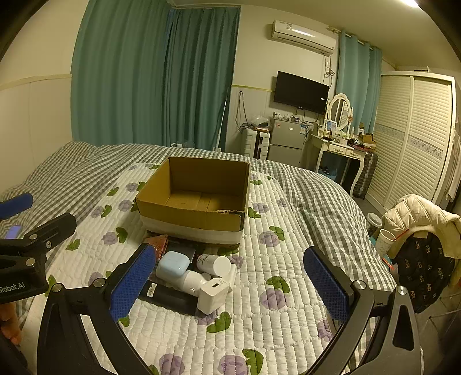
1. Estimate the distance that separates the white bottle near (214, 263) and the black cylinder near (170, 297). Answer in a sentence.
The Euclidean distance from the white bottle near (214, 263) to the black cylinder near (170, 297) measures 10.0 cm.
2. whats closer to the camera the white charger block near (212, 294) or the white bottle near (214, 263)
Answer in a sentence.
Weighing the white charger block near (212, 294) against the white bottle near (214, 263) for camera distance, the nearer is the white charger block.
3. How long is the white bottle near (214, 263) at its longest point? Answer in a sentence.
Along its longest axis, the white bottle near (214, 263) measures 6.5 cm.
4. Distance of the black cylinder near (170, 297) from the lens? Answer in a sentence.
From the viewpoint of this photo, the black cylinder near (170, 297) is 25.3 cm away.
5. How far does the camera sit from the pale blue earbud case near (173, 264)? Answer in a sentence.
Along the camera's viewing axis, the pale blue earbud case near (173, 264) is 27.5 cm out.
